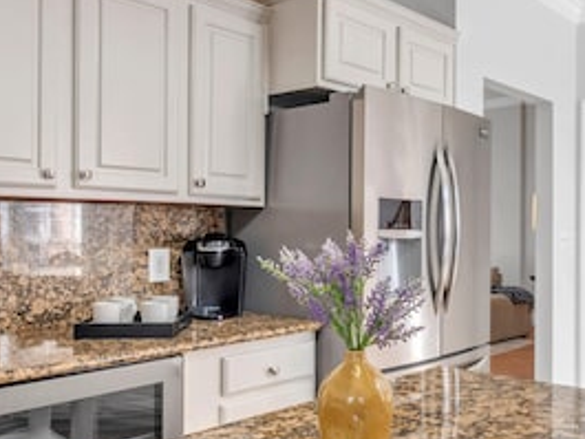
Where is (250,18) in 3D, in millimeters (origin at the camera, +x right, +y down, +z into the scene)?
(-151, -841, 2840)

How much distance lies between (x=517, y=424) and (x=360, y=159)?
148 cm

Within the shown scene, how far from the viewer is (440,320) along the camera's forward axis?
2.84 metres

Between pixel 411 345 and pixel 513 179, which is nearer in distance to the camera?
pixel 411 345

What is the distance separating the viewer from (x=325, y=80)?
2717 mm

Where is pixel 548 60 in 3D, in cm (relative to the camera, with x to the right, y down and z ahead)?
(165, -103, 400)

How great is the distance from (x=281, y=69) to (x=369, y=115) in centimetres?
52

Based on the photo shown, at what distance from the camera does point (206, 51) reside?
269 centimetres

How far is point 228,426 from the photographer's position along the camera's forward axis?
127cm

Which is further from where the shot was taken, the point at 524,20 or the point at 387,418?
the point at 524,20

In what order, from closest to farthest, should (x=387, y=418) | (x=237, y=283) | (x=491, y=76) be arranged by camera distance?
(x=387, y=418) < (x=237, y=283) < (x=491, y=76)

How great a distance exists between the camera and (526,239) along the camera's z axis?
807 centimetres

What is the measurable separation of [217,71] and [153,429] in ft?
4.49

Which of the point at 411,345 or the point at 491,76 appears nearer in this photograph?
the point at 411,345

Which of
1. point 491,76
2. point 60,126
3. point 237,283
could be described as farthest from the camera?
point 491,76

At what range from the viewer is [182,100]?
2.62 metres

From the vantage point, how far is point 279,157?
9.36 ft

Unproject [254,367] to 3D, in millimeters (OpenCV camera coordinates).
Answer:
(-112, 520, 2390)

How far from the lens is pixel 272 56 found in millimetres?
2884

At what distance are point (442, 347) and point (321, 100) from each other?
1216mm

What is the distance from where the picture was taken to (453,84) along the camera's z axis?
3.26m

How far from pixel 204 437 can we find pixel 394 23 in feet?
7.38

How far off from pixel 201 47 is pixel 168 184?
555mm
